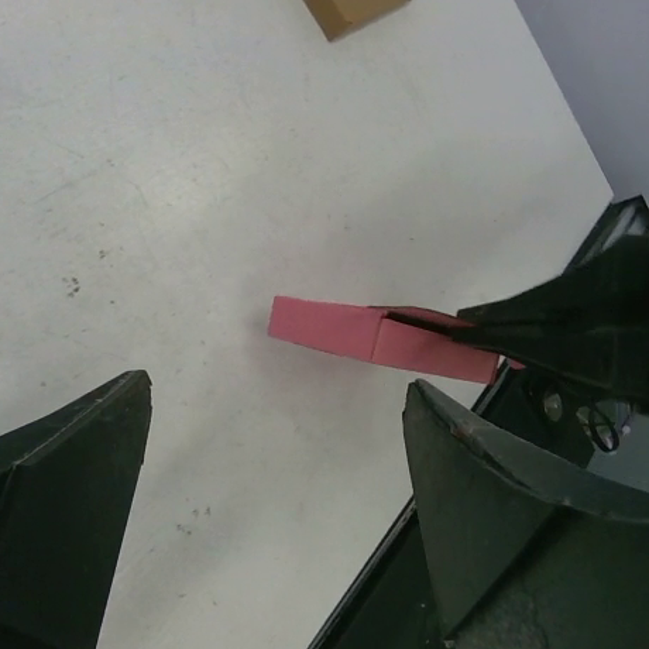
- Compute the distance along the gripper's forward axis from the finger tips to the box near column 342, row 4.
A) 62.2 cm
B) 39.3 cm
- B)
- Must the jaws be moved left so they line up with the box near column 342, row 4?
A) Yes
B) No
- B)
